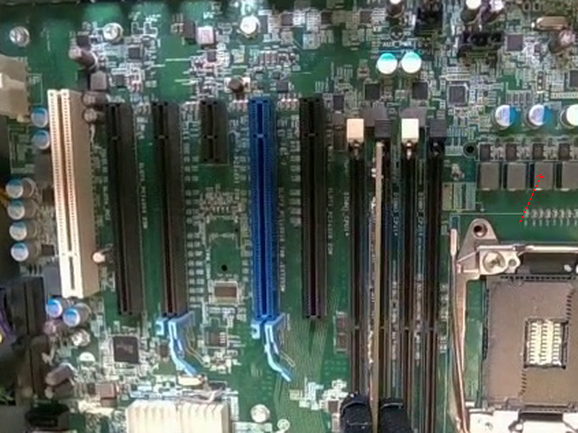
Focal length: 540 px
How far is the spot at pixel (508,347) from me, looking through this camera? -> 8.4 inches.
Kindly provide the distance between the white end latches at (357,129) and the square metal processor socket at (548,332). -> 4.5 inches.
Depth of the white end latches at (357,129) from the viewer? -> 8.0 inches.
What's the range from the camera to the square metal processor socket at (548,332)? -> 8.3 inches.
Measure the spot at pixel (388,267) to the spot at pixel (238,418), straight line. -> 3.8 inches.
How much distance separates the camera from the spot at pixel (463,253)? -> 8.4 inches.
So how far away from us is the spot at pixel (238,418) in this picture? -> 9.4 inches.
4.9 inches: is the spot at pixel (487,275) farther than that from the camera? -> Yes.
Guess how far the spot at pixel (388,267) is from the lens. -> 8.6 inches.
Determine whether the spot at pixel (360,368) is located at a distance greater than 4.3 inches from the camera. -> Yes.
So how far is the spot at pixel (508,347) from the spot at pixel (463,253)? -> 1.7 inches.
